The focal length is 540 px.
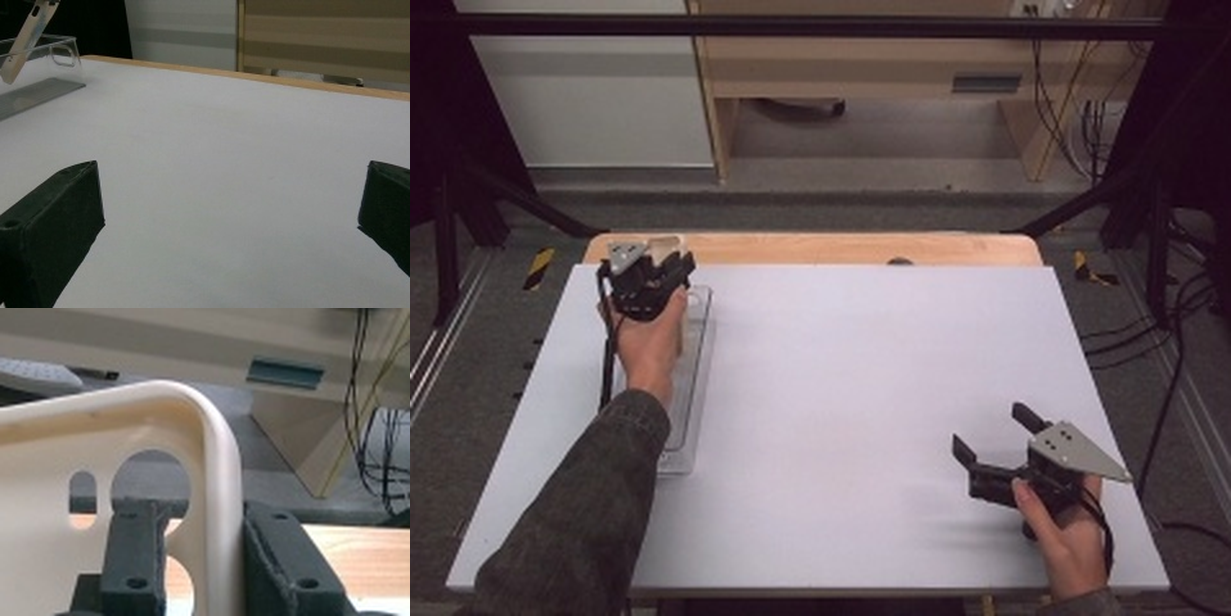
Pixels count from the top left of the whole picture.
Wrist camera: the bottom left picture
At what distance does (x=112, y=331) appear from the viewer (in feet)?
4.259

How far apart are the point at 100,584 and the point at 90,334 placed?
1.273m

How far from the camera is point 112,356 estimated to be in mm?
1336

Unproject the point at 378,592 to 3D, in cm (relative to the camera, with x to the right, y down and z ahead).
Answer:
(11.6, 8.9, 37.2)

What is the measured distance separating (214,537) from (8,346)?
126.6 centimetres

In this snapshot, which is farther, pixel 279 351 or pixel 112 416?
pixel 279 351

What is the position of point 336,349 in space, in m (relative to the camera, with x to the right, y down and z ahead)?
(0.338, -0.292, 1.495)

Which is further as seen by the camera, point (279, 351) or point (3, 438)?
point (279, 351)

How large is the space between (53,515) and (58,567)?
15mm

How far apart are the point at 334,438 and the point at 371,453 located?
135 millimetres

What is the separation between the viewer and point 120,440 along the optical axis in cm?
14.1

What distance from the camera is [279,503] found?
1690 millimetres

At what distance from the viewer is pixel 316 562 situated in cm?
8.6

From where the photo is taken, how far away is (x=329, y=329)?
1.451 metres

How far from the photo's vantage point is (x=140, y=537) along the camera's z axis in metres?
0.097

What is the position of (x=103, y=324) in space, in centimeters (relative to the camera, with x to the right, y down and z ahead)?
(-24.2, -32.1, 128.0)

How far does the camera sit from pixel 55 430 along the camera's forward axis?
146 mm

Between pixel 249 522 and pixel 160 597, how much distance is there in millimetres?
29

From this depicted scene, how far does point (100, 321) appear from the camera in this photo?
4.176 ft

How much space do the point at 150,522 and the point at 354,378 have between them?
153.0 centimetres
